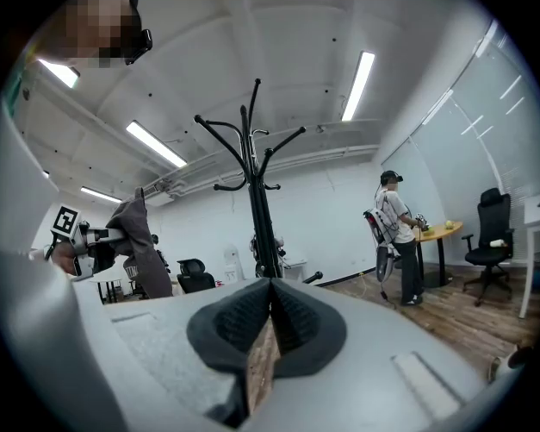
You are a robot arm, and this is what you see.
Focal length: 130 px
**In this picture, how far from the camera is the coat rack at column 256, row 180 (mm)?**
The distance between the lens and the coat rack at column 256, row 180 is 398 mm.

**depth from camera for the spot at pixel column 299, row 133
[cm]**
In camera coordinates, the spot at pixel column 299, row 133 has a depth of 39.2 cm.

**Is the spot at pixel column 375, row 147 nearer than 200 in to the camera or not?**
yep

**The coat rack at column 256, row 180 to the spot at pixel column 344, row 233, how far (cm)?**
The estimated distance from the spot at pixel column 344, row 233 to the coat rack at column 256, row 180 is 290.8 cm.

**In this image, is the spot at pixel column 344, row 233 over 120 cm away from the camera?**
yep

